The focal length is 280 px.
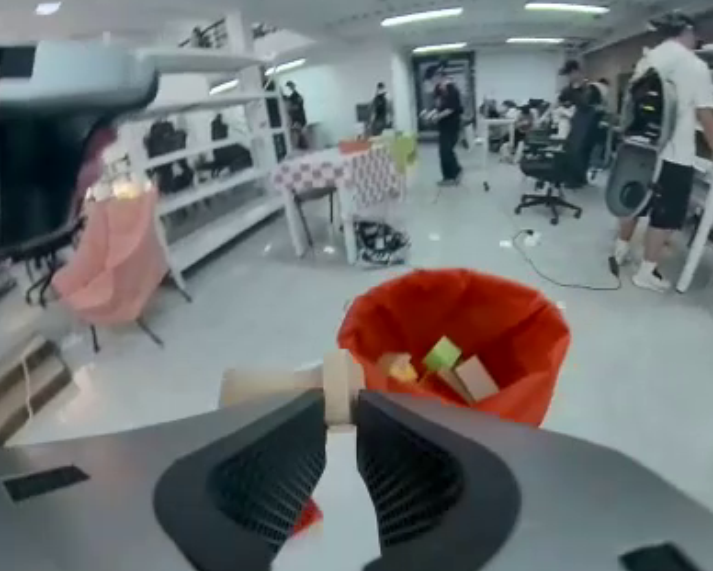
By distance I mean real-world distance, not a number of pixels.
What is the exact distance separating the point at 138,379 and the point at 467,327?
1.70 meters

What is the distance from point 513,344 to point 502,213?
2591mm

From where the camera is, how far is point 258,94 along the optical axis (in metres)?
2.39

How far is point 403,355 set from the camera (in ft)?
1.04

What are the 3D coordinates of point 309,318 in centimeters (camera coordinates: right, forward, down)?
(-26.8, 157.8, 19.3)

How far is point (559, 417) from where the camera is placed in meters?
0.90

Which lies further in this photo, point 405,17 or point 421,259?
point 405,17

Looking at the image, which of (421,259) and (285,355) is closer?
(285,355)

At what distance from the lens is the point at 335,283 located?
1.83 m

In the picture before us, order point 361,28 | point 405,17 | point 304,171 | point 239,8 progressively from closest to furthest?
point 304,171, point 239,8, point 405,17, point 361,28

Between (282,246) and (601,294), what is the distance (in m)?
2.40

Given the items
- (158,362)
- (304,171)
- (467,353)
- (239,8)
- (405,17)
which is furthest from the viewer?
(405,17)

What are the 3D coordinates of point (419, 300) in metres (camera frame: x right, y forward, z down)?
(0.067, 0.289, 0.016)

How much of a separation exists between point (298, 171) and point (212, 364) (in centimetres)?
130.8

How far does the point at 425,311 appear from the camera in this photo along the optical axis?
29.7cm

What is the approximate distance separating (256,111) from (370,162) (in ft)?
6.60

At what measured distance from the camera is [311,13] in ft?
9.86

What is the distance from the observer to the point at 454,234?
7.216 ft

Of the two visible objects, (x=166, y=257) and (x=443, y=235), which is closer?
(x=166, y=257)

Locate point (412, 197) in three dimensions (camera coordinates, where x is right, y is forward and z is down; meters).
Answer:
(0.664, 3.098, -1.024)

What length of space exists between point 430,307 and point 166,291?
2372mm

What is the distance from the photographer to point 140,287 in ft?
4.43

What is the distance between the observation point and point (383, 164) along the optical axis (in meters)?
2.02
